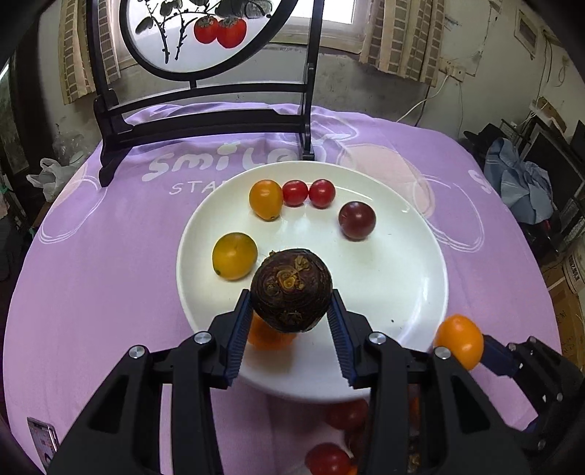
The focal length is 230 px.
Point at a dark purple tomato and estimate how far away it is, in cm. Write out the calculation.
Location: (356, 221)
Endpoints: (357, 201), (357, 241)
Span in the image = 241 - 201 = 40 px
Real span ≈ 4.1 cm
Depth = focal length * real span / span in the image = 230 * 4.1 / 40 = 23.6 cm
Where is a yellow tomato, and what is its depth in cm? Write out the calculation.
Location: (234, 255)
Endpoints: (234, 232), (234, 280)
Span in the image = 280 - 232 = 48 px
Real span ≈ 4.0 cm
Depth = focal length * real span / span in the image = 230 * 4.0 / 48 = 19.2 cm
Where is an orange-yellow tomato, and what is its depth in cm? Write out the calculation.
Location: (265, 199)
Endpoints: (266, 179), (266, 221)
Span in the image = 221 - 179 = 42 px
Real span ≈ 4.4 cm
Depth = focal length * real span / span in the image = 230 * 4.4 / 42 = 24.1 cm
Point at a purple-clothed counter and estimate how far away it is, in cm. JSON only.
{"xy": [102, 255], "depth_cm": 19.7}
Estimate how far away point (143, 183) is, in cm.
27.1
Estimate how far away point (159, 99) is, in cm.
25.3
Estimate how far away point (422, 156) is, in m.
0.350
